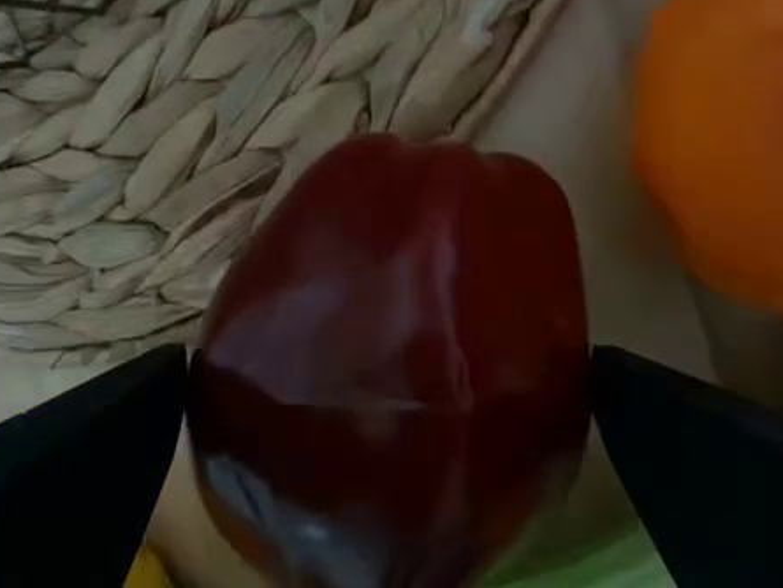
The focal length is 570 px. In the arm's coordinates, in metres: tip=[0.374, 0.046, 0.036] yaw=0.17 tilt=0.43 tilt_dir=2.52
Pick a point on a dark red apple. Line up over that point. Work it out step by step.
Dark red apple: pixel (386, 351)
Going straight down, the gripper lands at: (399, 375)
Gap right in the picture ≈ 0.004 m
Gap up in the picture ≈ 0.010 m
Picture right, in the arm's axes = (cos(yaw), sin(yaw)) = (cos(0.17), sin(0.17)) = (0.986, 0.169)
Picture up, in the arm's axes = (-sin(yaw), cos(yaw)) = (-0.169, 0.986)
Move = gap right × picture right + gap up × picture up = 0.004 × (0.986, 0.169) + 0.010 × (-0.169, 0.986) = (0.002, 0.011) m
Target = tip + move = (0.374, 0.046) + (0.002, 0.011) = (0.376, 0.057) m
Distance to move = √(0.002² + 0.011²) = 0.011 m
Lined up before the move (within 0.02 m)? 0.011 < 0.02, so yes
